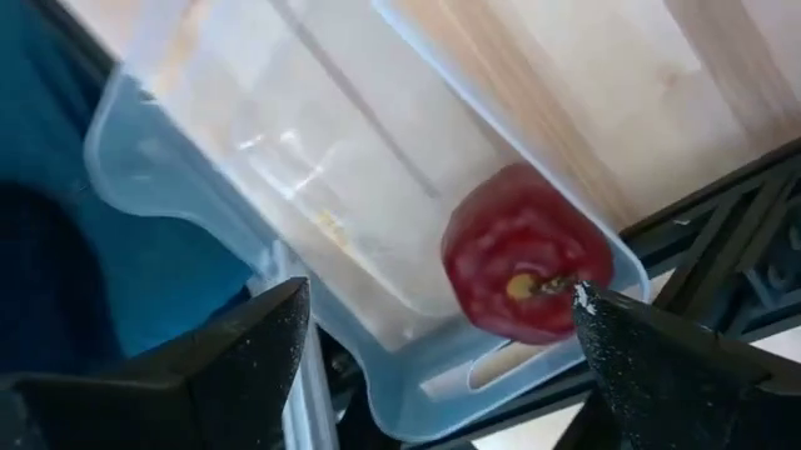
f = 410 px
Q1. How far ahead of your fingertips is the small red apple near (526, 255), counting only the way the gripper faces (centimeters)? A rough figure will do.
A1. Estimated 3 centimeters.

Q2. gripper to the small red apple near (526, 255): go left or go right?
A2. That's right.

